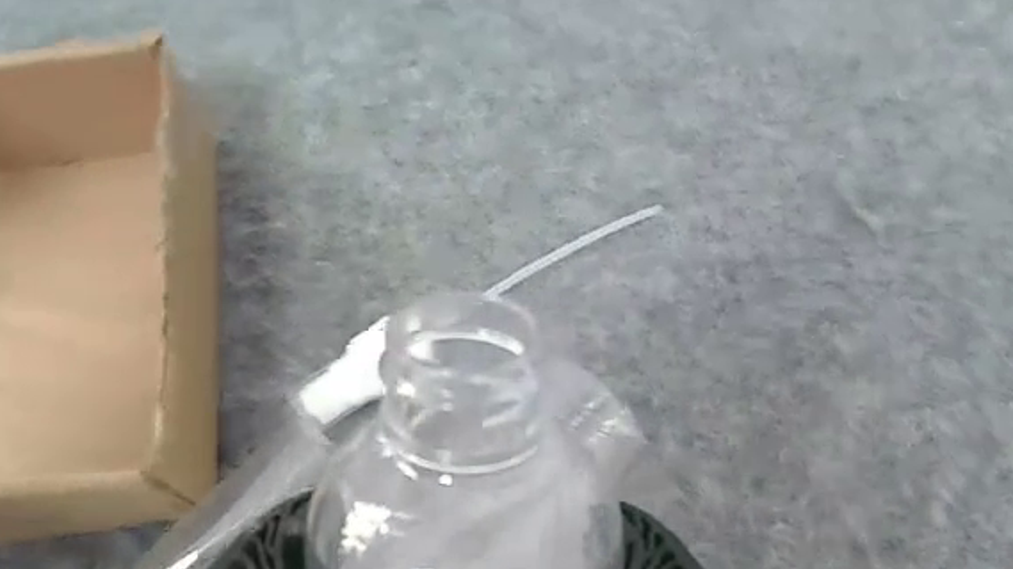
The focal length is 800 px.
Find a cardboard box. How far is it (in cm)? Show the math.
Location: (68, 415)
Edge pixels: (65, 45), (65, 532)
Size in the image = 532 - 45 = 487 px
Real size: about 15.9 cm
Depth = focal length * real size / size in the image = 800 * 15.9 / 487 = 26.1 cm
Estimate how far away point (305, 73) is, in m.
0.313
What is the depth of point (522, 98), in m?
0.299
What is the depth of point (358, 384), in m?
0.255
